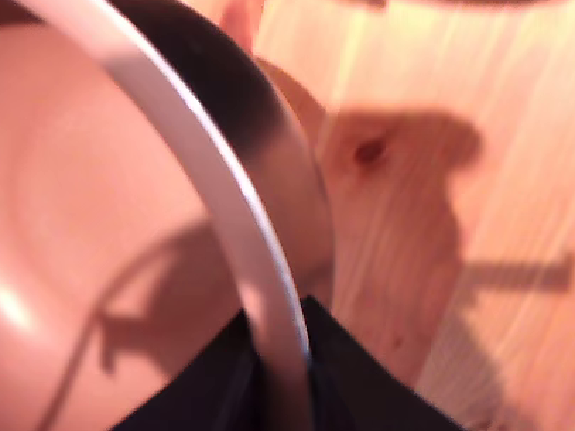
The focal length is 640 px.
Distance from camera to the surface at (279, 77): does it exceed 21cm? Yes or no?
yes
Where along the depth axis is the surface at (568, 428), counting from the camera?
Looks like 35.1cm.
Is the surface at (420, 123) more than 40cm from where the picture was taken? Yes or no?
no
is the camera less than 54cm away from the surface at (400, 296)
Yes or no?
yes
How far does the camera sit from the surface at (543, 376)?
34.1cm, roughly.
